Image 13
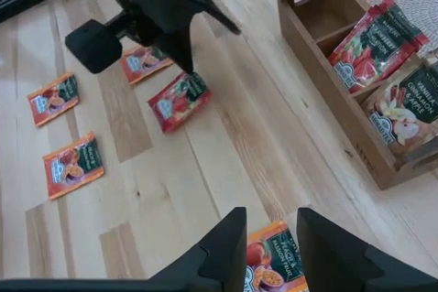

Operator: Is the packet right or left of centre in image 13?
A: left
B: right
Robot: A
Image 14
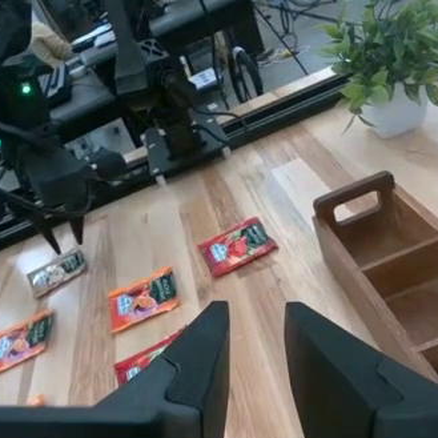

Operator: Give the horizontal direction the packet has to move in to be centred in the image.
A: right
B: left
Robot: A
